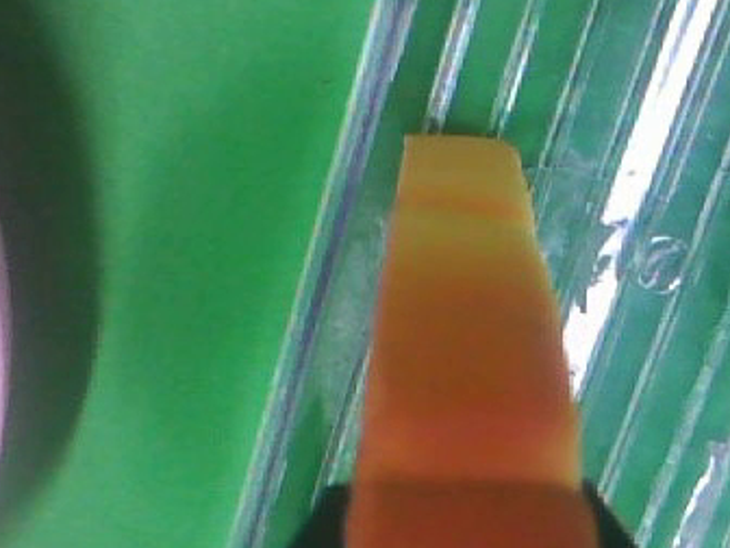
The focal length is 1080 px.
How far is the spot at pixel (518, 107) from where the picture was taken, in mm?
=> 189 mm
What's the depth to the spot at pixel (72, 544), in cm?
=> 21.2 cm
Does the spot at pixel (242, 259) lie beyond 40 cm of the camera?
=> no
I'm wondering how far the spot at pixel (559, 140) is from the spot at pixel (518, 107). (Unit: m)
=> 0.010 m
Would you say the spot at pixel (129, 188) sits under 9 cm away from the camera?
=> no
